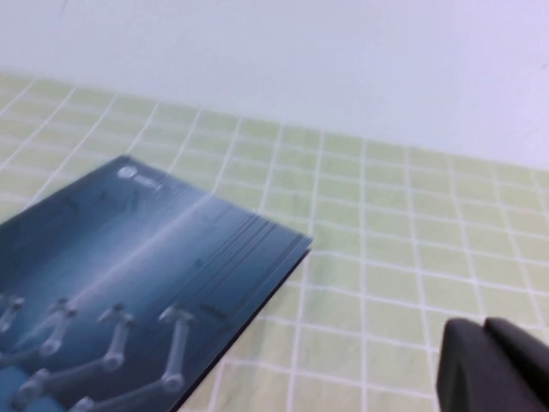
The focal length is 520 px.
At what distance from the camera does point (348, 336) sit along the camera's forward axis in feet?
1.24

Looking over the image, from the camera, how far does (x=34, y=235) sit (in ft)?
1.33

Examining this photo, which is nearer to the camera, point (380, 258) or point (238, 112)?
point (380, 258)

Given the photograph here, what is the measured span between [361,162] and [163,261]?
0.26 m

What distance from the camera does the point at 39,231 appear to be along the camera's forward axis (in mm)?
411

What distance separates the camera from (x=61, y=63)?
59.9cm

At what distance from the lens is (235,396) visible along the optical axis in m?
0.33

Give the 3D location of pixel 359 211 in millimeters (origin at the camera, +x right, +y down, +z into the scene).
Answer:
(82, -5, 493)

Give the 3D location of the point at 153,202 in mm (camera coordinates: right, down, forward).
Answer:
(-104, -13, 457)

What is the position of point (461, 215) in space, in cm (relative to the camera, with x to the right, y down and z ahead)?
(18.4, -0.2, 51.1)

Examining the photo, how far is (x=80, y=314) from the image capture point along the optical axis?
0.35m

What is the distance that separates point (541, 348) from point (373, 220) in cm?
39.1

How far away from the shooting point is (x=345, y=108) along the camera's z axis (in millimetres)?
579

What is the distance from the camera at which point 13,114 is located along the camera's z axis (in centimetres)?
53.6

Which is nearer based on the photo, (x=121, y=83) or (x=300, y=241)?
(x=300, y=241)

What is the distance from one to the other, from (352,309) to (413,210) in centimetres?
15.2

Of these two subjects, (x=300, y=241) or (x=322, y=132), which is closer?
(x=300, y=241)

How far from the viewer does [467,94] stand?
1.799 feet

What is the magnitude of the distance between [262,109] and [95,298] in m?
0.31

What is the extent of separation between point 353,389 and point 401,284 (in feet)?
0.37

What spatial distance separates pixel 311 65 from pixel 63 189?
0.28 meters
